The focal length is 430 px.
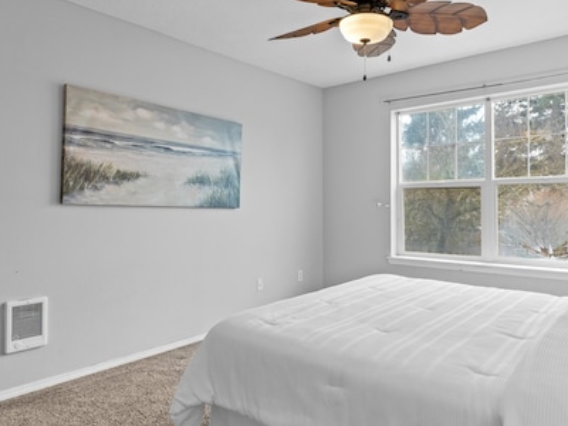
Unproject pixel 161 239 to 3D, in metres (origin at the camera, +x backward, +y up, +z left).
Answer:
(-3.46, -0.21, 0.97)

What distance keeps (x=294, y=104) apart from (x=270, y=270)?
1.76m

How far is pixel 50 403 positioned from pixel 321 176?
3324 millimetres

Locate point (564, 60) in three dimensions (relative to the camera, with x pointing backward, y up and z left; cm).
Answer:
(-334, 119, -220)

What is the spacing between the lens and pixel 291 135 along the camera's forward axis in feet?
15.0

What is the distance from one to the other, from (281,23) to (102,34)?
1.26 metres

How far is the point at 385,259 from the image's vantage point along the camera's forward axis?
4369 millimetres

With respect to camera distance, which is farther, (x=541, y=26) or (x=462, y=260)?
(x=462, y=260)

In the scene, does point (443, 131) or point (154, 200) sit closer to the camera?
point (154, 200)

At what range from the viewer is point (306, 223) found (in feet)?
15.5

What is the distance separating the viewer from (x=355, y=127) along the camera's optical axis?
4640 mm

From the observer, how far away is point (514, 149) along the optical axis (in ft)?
12.1

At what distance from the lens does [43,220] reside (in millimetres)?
2848

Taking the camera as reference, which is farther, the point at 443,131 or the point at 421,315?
the point at 443,131

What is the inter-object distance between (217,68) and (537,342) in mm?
3287

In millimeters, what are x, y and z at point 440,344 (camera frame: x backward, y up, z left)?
(-1555, -481, -575)

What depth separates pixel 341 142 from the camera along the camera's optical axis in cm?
476

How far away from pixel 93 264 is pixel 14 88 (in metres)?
1.21

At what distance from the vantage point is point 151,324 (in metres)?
3.39

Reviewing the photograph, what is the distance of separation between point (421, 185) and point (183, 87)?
7.79ft

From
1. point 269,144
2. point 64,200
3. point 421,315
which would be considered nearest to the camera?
point 421,315

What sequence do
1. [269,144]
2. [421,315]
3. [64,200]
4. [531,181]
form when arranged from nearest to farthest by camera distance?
[421,315], [64,200], [531,181], [269,144]

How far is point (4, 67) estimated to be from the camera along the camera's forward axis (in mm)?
2683
